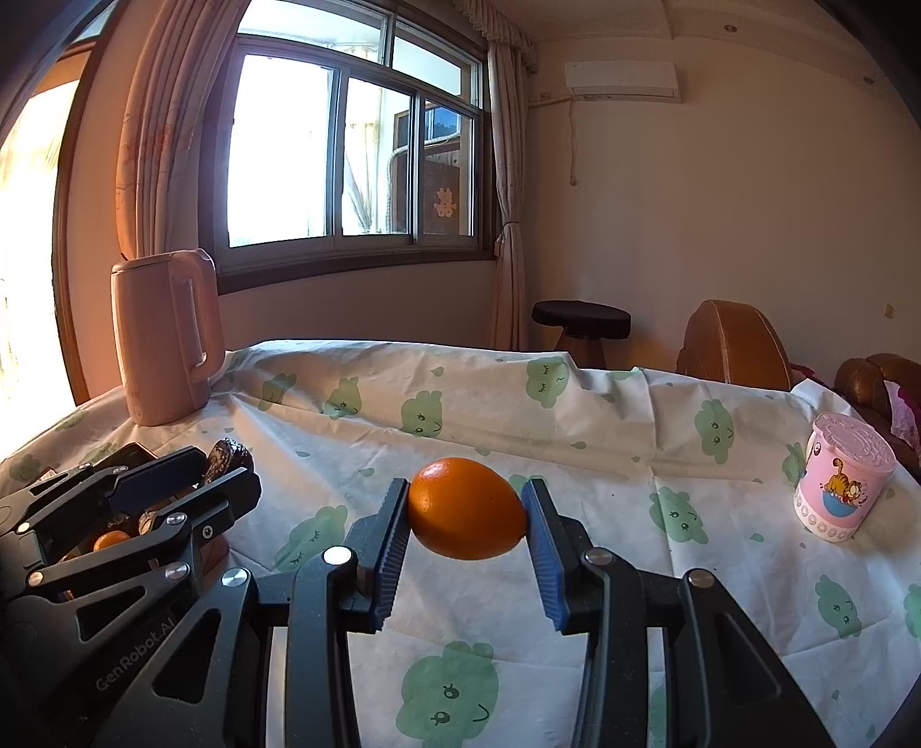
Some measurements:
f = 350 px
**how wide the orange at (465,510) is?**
The orange at (465,510): about 0.036 metres.

